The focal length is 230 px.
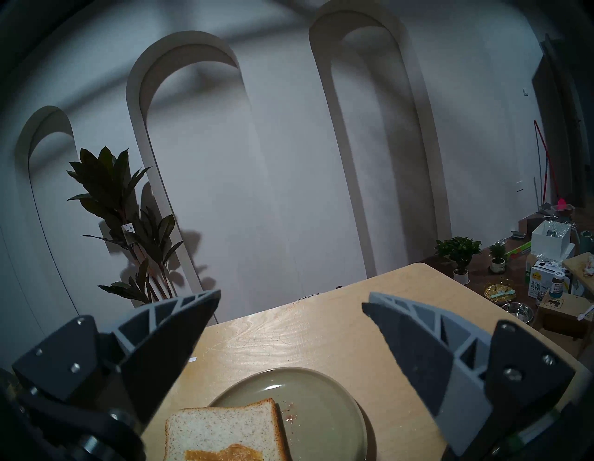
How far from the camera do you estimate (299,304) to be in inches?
18.86

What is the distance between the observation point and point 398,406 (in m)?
0.220

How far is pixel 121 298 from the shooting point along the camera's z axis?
173.5cm

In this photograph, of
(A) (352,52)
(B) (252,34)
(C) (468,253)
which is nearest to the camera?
(B) (252,34)

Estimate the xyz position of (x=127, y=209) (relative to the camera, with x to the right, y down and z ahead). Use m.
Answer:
(-1.102, -0.142, 1.378)

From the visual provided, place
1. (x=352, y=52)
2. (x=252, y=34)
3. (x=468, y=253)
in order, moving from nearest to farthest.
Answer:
(x=252, y=34)
(x=468, y=253)
(x=352, y=52)

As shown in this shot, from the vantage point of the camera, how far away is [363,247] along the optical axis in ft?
6.210

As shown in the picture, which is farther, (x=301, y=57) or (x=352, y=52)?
(x=352, y=52)

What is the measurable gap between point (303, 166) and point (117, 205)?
3.984 ft

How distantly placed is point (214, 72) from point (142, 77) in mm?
542

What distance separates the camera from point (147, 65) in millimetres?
1387

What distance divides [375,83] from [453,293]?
1837 mm

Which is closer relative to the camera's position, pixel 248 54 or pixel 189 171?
pixel 248 54

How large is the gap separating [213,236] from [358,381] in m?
1.642

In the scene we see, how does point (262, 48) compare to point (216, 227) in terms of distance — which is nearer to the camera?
point (262, 48)

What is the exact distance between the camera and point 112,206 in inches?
48.82

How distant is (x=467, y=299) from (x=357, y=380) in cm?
23.2

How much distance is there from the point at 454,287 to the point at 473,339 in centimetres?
40.2

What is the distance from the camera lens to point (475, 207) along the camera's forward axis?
1705mm

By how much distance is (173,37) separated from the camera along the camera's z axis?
1296 mm

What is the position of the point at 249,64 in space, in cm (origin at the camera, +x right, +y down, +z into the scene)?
(-29.5, -109.3, 135.7)

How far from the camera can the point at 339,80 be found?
1617mm

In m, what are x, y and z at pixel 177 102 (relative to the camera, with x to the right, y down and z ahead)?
(-0.852, -0.941, 1.519)
